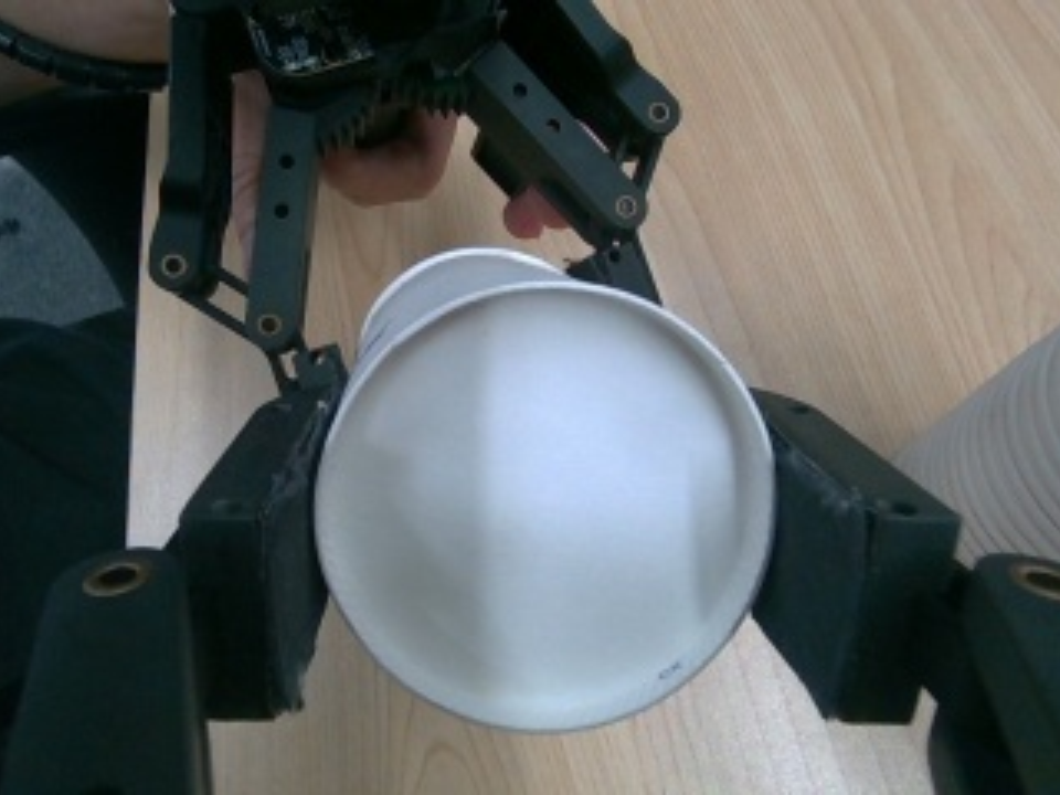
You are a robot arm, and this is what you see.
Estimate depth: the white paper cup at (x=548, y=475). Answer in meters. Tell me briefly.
The white paper cup at (x=548, y=475) has a depth from the camera of 0.087 m.
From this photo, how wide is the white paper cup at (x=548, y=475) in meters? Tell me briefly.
The white paper cup at (x=548, y=475) is approximately 0.054 m in width.
